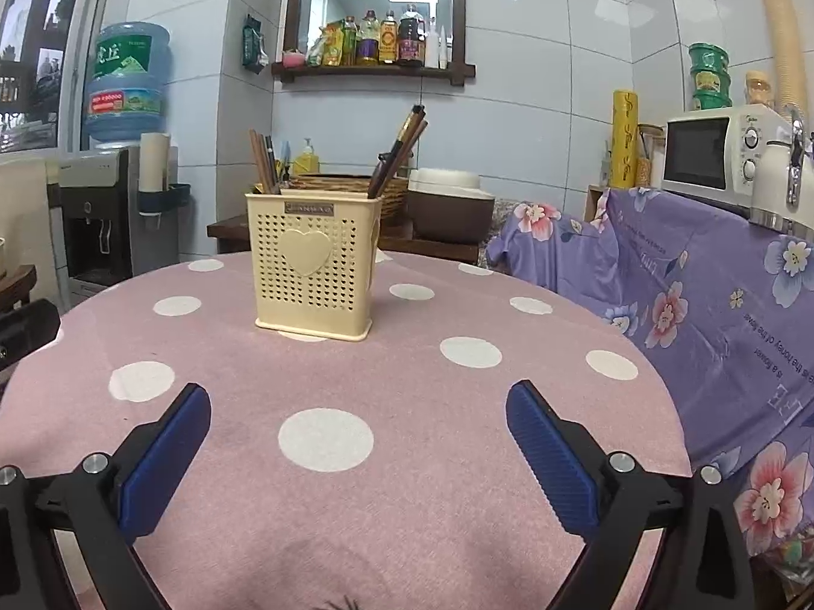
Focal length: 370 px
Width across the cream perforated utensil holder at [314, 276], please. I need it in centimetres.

Just about 13.6 centimetres.

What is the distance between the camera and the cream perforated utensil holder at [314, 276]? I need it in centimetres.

I'd say 39.3 centimetres.

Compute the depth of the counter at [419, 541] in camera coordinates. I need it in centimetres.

Estimated at 17.0 centimetres.

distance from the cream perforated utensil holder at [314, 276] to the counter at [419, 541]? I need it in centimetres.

My estimate is 28.2 centimetres.

